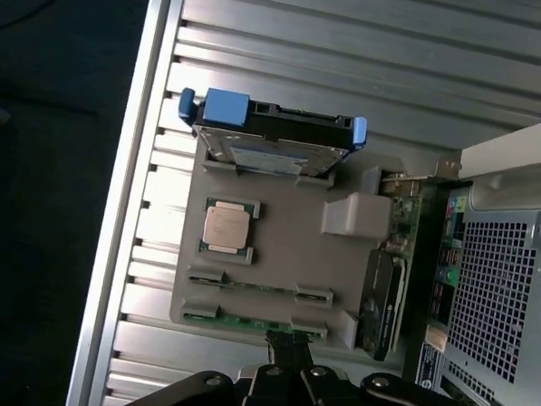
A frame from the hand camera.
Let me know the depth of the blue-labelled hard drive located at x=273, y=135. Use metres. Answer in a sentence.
The range from the camera to the blue-labelled hard drive located at x=273, y=135 is 0.226 m.
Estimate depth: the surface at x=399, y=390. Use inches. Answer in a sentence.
The camera sees the surface at x=399, y=390 at a depth of 3.7 in.
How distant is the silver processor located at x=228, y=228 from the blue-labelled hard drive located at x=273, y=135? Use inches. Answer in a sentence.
The silver processor located at x=228, y=228 lies at a distance from the blue-labelled hard drive located at x=273, y=135 of about 6.0 in.
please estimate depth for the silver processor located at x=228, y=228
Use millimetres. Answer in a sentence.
In this image, the depth of the silver processor located at x=228, y=228 is roughly 355 mm.
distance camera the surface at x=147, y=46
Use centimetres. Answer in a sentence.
The camera sees the surface at x=147, y=46 at a depth of 38.4 cm.
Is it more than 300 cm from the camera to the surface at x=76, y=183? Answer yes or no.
No.
